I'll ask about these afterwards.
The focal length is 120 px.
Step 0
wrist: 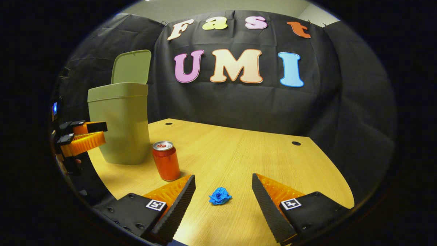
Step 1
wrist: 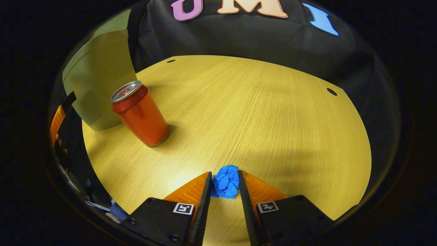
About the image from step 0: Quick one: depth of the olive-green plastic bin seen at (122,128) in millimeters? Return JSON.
{"result_mm": 258}
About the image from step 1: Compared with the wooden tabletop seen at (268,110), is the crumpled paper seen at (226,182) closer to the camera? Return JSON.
{"result": true}
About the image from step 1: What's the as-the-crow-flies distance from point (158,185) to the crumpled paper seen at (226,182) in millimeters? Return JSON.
{"result_mm": 107}
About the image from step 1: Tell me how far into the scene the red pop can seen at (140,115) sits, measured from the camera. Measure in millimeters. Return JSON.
{"result_mm": 135}
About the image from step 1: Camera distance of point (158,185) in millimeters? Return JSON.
{"result_mm": 140}
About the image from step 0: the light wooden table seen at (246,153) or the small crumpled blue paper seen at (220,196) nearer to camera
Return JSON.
{"result": "small crumpled blue paper"}
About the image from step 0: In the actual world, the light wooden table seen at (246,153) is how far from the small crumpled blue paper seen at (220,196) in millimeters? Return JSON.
{"result_mm": 258}
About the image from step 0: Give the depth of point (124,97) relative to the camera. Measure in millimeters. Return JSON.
{"result_mm": 241}
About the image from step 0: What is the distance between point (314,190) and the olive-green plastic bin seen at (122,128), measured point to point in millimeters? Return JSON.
{"result_mm": 567}
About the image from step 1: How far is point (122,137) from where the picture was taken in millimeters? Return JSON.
{"result_mm": 213}
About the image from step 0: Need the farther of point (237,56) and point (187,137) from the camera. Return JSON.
{"result": "point (237,56)"}
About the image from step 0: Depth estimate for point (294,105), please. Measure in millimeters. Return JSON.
{"result_mm": 616}
